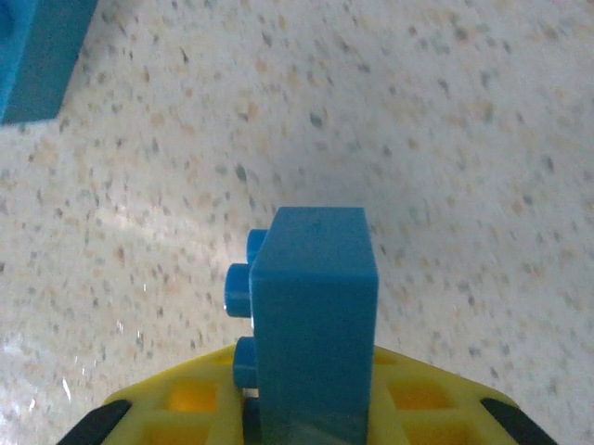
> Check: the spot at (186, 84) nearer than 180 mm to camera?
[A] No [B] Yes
B
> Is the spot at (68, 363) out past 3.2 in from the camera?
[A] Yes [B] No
A
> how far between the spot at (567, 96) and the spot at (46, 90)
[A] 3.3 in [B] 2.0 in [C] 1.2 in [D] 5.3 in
D
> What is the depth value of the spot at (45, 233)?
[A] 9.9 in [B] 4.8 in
B
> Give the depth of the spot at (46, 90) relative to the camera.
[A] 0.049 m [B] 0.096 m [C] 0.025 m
B
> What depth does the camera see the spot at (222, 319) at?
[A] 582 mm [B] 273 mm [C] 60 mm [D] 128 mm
D
